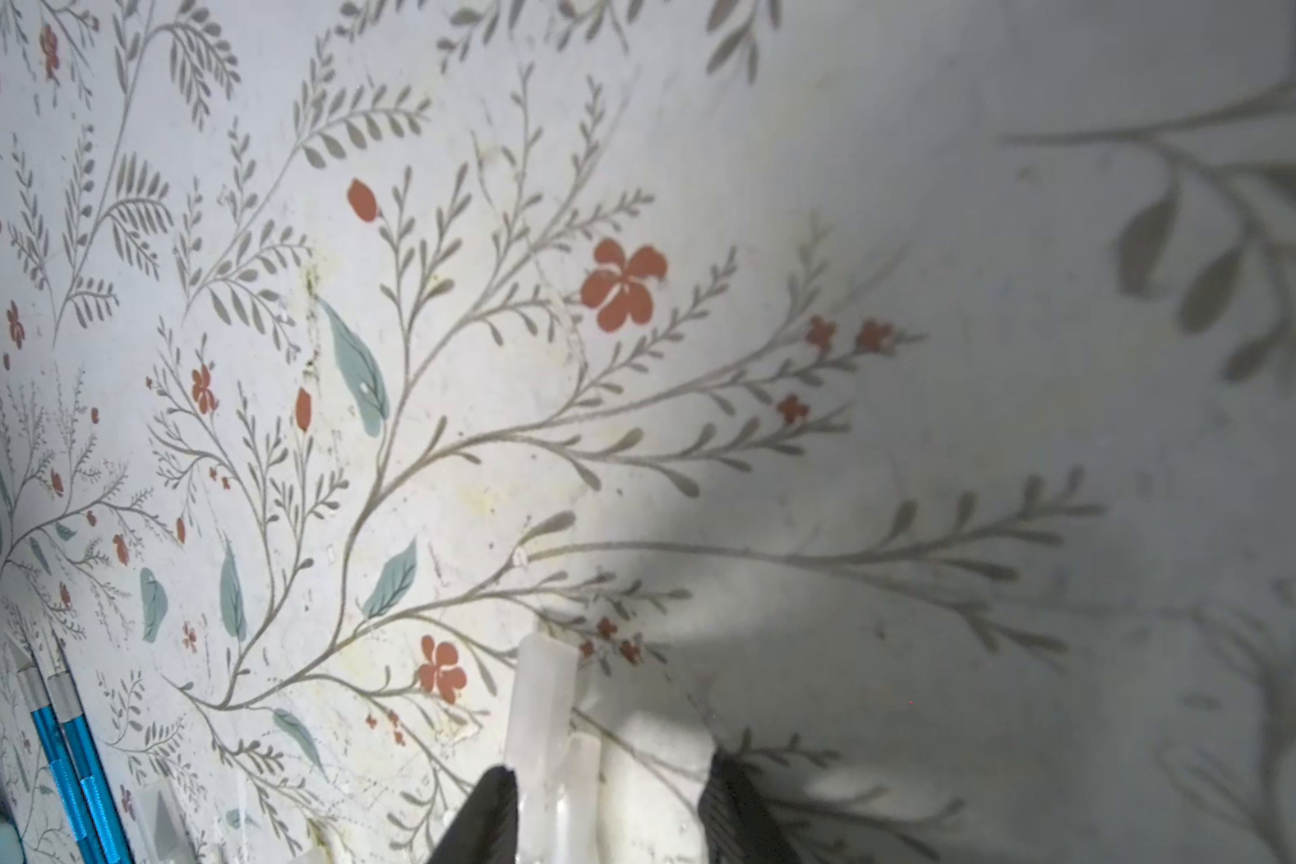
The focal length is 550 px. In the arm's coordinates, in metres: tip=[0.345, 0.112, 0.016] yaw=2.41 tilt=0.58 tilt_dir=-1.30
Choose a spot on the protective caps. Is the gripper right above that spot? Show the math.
Protective caps: at (538, 709)
Where the gripper would land: (646, 768)
Offset right in the picture ≈ -0.021 m
Offset up in the picture ≈ 0.008 m
Picture right, in the arm's axes = (cos(yaw), sin(yaw)) = (cos(2.41), sin(2.41)) = (-0.744, 0.668)
Picture up, in the arm's axes = (-sin(yaw), cos(yaw)) = (-0.668, -0.744)
Move = offset right × picture right + offset up × picture up = -0.021 × (-0.744, 0.668) + 0.008 × (-0.668, -0.744) = (0.010, -0.020) m
New position = tip + move = (0.345, 0.112) + (0.010, -0.020) = (0.355, 0.092) m
Length of the move = √(0.010² + (-0.020)²) = 0.022 m
Lined up (within 0.02 m)? 0.022 ≥ 0.02, so no
